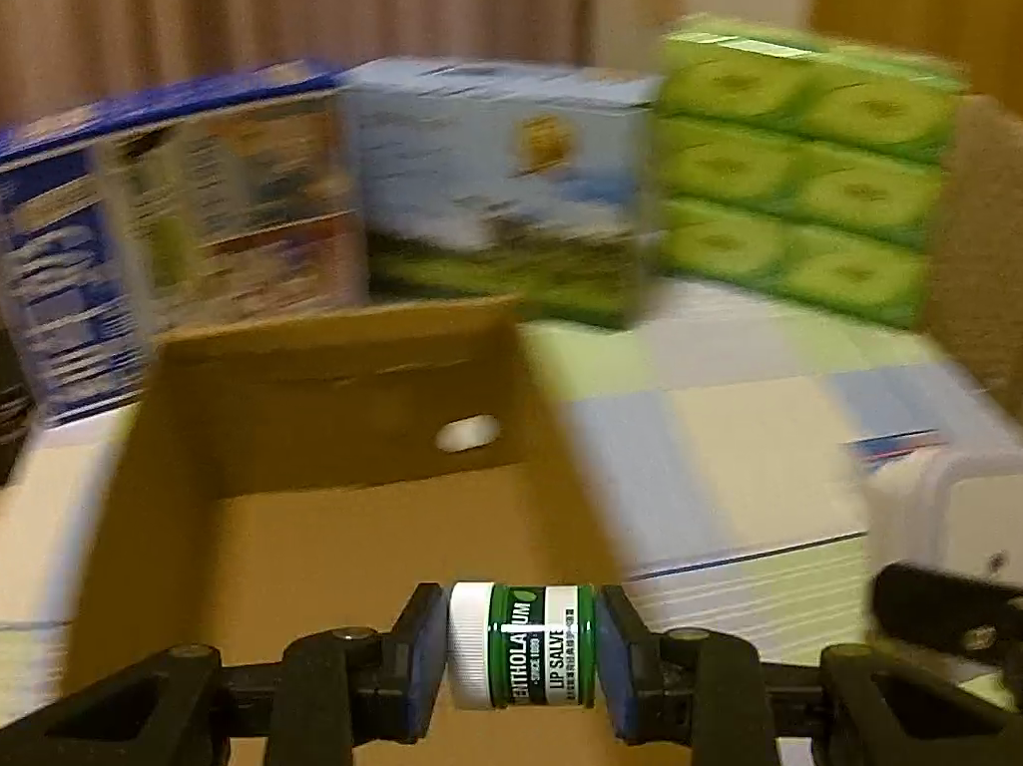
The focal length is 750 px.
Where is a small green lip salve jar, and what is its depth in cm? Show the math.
Position in the image: (522, 644)
Edge pixels: (521, 586), (521, 704)
Apparent size = 704 - 586 = 118 px
Actual size ≈ 2.2 cm
Depth = focal length × actual size / apparent size = 750 × 2.2 / 118 = 14.0 cm
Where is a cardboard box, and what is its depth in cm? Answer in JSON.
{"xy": [283, 492], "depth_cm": 47.2}
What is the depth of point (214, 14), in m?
1.191
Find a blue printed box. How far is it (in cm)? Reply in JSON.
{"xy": [195, 203], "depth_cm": 48.1}
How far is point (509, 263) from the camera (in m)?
0.626
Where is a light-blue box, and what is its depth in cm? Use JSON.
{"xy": [500, 177], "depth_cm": 57.8}
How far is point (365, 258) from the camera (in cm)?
66.1
